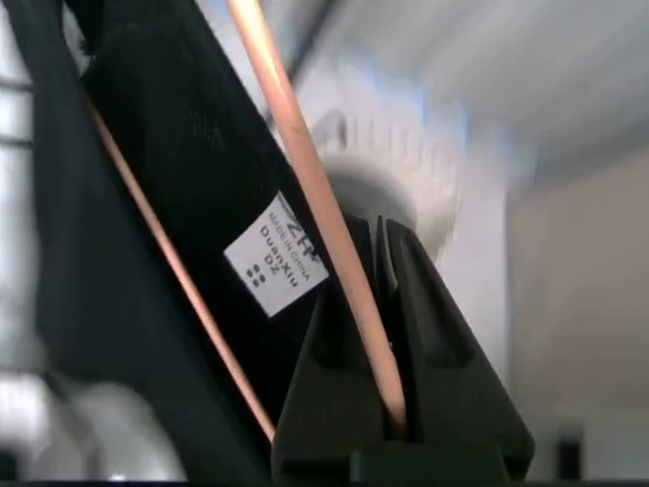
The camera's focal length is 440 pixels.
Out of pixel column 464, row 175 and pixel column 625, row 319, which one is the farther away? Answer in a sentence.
Of the pair pixel column 464, row 175 and pixel column 625, row 319, the one farther out is pixel column 464, row 175.
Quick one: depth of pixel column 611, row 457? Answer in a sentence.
Pixel column 611, row 457 has a depth from the camera of 1.19 metres.
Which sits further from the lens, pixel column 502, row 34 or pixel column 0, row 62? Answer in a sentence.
Seen from the camera, of pixel column 0, row 62 and pixel column 502, row 34 the further one is pixel column 502, row 34.
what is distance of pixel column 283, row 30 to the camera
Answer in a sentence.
The range from the camera to pixel column 283, row 30 is 1.41 metres.
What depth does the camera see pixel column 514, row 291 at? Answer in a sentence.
From where the picture was taken, pixel column 514, row 291 is about 1.48 metres away.
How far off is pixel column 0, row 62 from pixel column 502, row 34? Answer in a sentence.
The distance separating pixel column 502, row 34 and pixel column 0, row 62 is roughly 1.33 metres.
